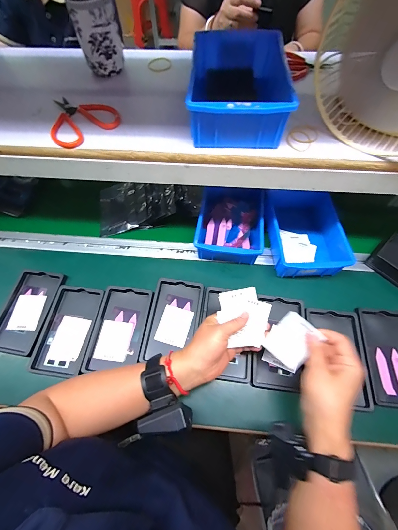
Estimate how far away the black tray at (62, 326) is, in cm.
45.5
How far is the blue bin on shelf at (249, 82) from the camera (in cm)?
35.6
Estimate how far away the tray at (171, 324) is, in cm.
45.7
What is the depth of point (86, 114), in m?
0.369
